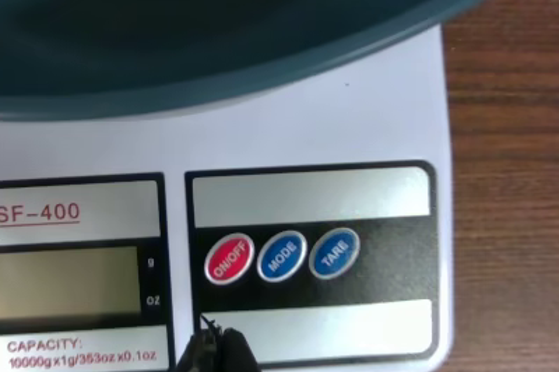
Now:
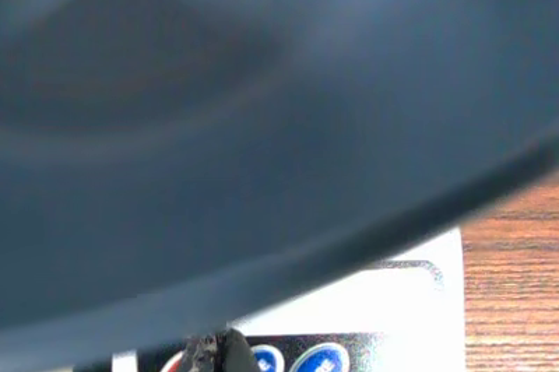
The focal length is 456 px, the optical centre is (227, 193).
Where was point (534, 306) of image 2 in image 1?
[512, 206]
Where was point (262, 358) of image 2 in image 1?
[288, 241]
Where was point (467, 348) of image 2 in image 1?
[456, 241]
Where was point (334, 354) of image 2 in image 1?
[347, 236]
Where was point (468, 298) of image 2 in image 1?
[457, 200]
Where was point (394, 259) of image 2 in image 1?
[396, 159]
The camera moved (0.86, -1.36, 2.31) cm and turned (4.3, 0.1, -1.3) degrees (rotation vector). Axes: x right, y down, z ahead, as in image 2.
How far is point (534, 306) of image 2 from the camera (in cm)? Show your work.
Same point in image 1: (512, 206)
Lens distortion: small
Without the rotation = (512, 206) rotated by (-4.3, -0.1, 1.3) degrees = (512, 247)
Parallax in y = 247 - 306 = -59 px
Pixels from centre = 247 - 193 = 54 px
Depth = (focal length × move down - pixels from centre × move ahead) / parallax = (456 × (-1.36) - 54 × 2.31) / (-59) = (-620.16 - 124.74) / (-59) = -744.9 / (-59) = 12.6 cm
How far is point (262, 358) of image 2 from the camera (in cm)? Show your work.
Same point in image 1: (288, 241)
Lens distortion: small
Without the rotation = (288, 241) rotated by (-4.3, -0.1, 1.3) degrees = (286, 277)
Parallax in y = 277 - 358 = -81 px
Pixels from centre = 277 - 193 = 84 px
Depth = (focal length × move down - pixels from centre × move ahead) / parallax = (456 × (-1.36) - 84 × 2.31) / (-81) = (-620.16 - 194.04) / (-81) = -814.2 / (-81) = 10.1 cm
